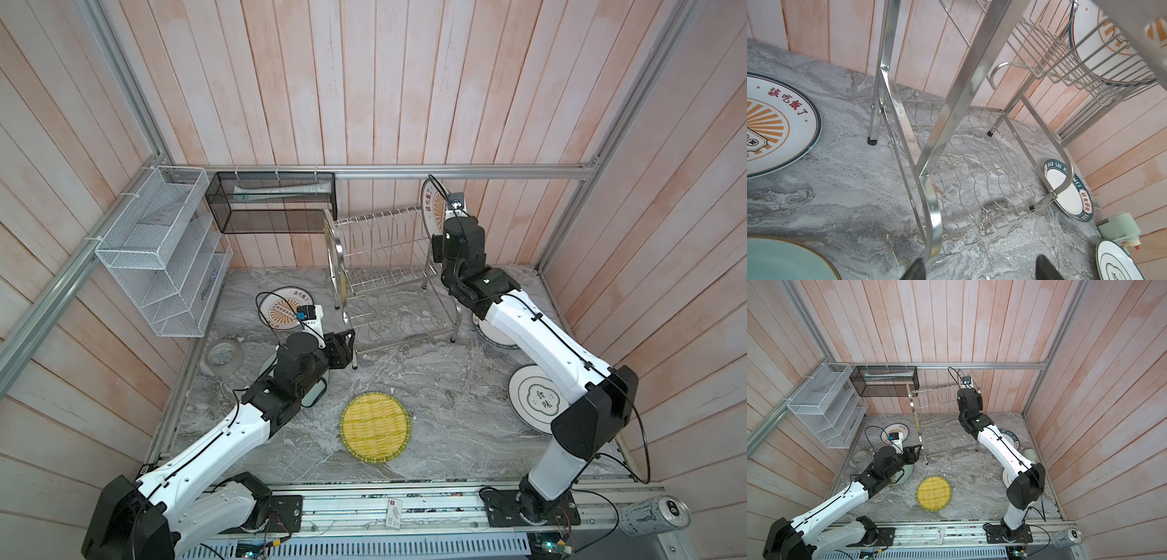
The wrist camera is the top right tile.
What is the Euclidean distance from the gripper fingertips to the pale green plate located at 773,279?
0.256 meters
